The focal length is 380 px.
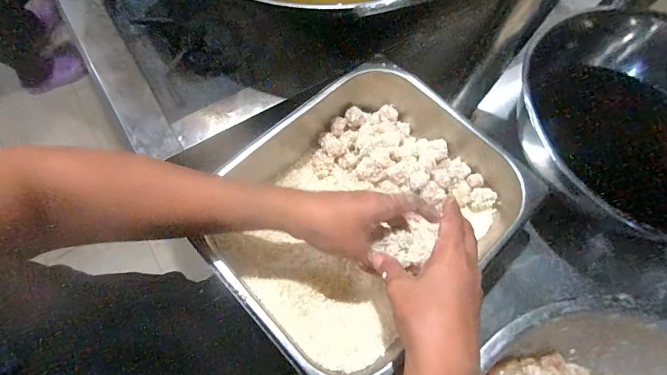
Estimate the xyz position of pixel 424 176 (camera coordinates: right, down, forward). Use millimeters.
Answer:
(107, -13, 459)

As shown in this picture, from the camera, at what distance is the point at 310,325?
376 millimetres

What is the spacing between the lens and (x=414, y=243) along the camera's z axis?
0.383 m

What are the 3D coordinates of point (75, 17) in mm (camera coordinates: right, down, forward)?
(-433, -285, 611)

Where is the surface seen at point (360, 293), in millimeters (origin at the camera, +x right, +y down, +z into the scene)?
(29, 115, 417)

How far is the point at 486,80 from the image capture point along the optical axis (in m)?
0.503

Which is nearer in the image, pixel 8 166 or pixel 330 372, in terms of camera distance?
pixel 8 166

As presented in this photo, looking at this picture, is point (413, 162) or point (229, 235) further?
point (413, 162)

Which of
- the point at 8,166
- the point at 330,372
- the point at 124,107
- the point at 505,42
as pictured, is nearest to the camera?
the point at 8,166

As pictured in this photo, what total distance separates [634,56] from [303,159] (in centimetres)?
44.3

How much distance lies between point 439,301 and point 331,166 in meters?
0.240

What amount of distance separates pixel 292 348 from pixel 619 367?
1.093ft

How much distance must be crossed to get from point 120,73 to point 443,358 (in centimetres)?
60.1

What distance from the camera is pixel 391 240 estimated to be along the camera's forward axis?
377 mm

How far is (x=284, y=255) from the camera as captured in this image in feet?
1.373

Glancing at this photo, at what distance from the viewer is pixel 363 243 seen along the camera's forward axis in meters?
0.349

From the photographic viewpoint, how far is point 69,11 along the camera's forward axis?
2.015 ft

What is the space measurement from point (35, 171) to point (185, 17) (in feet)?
1.422

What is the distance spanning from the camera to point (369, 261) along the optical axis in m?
0.349

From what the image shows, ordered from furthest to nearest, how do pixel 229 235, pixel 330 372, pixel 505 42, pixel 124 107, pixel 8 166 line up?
pixel 124 107 > pixel 505 42 > pixel 229 235 > pixel 330 372 > pixel 8 166

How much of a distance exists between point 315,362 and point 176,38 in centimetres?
52.7

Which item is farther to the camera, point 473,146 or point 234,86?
point 234,86

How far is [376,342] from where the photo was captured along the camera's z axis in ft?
1.247
